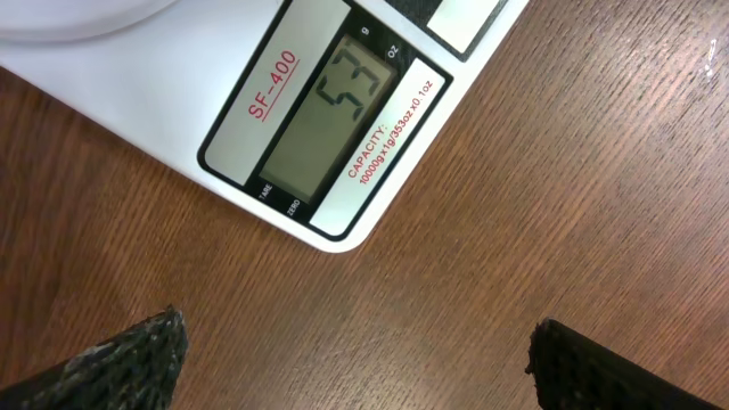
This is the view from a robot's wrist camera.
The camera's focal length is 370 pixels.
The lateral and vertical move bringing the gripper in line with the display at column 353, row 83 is zero centimetres to the left and six centimetres up.
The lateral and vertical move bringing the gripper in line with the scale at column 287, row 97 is two centimetres to the left and five centimetres up.
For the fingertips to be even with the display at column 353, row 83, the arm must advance five centimetres.
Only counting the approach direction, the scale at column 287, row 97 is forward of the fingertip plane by five centimetres.
